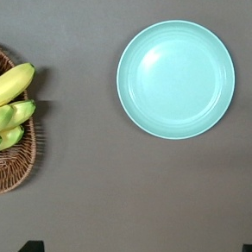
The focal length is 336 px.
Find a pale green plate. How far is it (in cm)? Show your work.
Pixel: (176, 78)
Edges: (116, 79), (235, 79)
Span in pixels = 235 - 116 = 119 px
Actual span ≈ 20.0 cm
Depth = focal length * actual span / span in pixels = 336 * 20.0 / 119 = 56.5 cm
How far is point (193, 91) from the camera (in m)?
0.581
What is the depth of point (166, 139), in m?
0.608
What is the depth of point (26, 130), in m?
0.588
